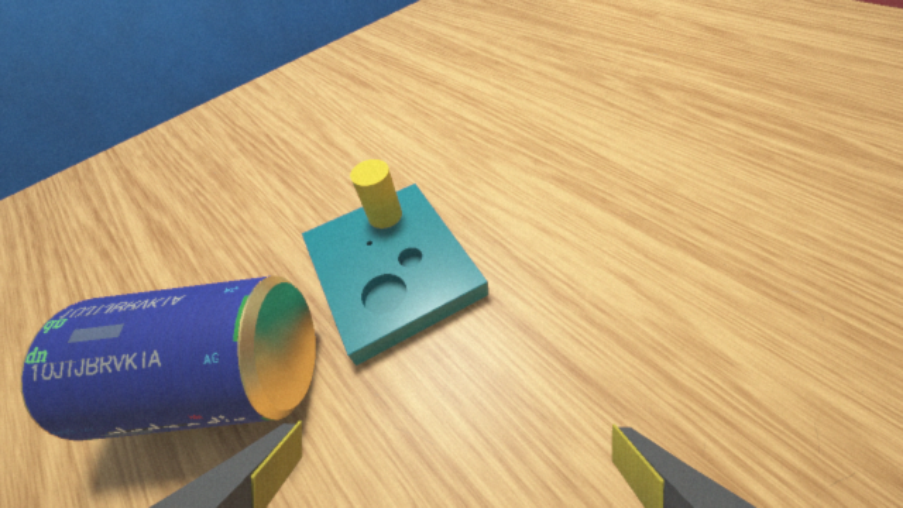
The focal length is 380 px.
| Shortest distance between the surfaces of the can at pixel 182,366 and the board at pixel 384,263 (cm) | 1.1 |
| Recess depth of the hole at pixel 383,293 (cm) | 0.9 |
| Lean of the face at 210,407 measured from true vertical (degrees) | 22 |
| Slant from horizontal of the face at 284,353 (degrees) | 90 |
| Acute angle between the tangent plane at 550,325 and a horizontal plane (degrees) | 0 |
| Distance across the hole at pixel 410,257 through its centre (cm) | 1.7 |
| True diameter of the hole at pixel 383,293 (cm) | 2.9 |
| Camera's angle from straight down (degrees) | 37 |
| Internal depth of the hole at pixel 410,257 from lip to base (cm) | 1.0 |
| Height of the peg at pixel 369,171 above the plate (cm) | 4.2 |
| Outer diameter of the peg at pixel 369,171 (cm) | 2.6 |
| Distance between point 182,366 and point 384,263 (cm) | 12.2 |
